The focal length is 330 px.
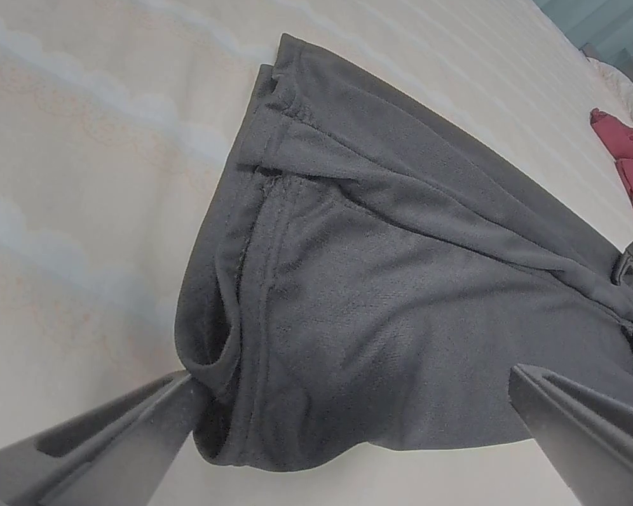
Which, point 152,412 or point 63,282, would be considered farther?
point 63,282

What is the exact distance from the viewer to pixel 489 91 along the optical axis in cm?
30.7

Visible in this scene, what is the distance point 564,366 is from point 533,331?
48 mm

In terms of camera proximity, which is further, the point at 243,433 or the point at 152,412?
the point at 243,433

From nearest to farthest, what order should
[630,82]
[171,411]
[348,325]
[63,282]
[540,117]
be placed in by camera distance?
1. [171,411]
2. [63,282]
3. [348,325]
4. [540,117]
5. [630,82]

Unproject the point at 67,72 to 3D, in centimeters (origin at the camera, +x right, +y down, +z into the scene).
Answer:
(-12.3, -8.2, 12.4)

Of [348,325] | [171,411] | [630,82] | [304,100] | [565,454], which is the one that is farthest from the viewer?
[630,82]

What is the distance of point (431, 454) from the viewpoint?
145 millimetres

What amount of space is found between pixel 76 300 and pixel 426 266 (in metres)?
0.157

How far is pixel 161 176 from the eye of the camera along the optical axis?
0.134 m

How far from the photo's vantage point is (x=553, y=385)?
7.3 centimetres

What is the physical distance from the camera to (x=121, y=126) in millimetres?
131

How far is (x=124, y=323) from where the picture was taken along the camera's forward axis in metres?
0.110

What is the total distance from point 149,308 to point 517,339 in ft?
0.668

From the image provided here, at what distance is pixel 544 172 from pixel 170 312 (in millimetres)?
374

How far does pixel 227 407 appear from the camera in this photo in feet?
0.347

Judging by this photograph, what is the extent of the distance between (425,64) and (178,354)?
300mm

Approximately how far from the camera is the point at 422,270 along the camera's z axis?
6.54 inches

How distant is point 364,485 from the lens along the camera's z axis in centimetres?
12.7

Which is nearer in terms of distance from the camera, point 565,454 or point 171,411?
point 565,454

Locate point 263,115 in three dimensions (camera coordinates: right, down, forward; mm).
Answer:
(-26, -63, 145)

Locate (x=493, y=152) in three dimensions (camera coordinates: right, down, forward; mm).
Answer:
(147, -82, 241)

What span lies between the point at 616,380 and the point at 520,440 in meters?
0.169
